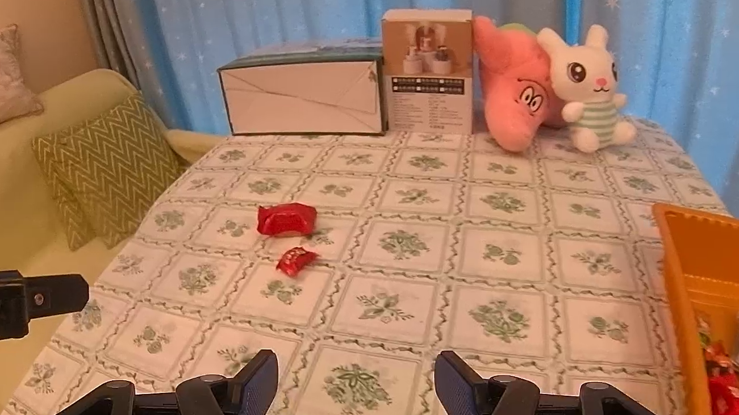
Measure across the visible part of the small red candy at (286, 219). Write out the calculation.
Physical size ≈ 6.3 cm
Edges: (258, 221), (315, 218)
Apparent size = √((315 − 258)² + (221 − 218)²) = 57 px
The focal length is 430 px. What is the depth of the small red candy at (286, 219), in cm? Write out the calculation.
Distance from the camera = focal length × physical size ÷ apparent size = 430 × 6.3 ÷ 57 = 47.5 cm
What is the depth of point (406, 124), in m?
0.650
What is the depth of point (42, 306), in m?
0.156
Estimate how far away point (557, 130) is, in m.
0.629
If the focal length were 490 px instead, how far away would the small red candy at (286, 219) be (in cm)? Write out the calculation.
Distance from the camera = focal length × physical size ÷ apparent size = 490 × 6.3 ÷ 57 = 54.2 cm
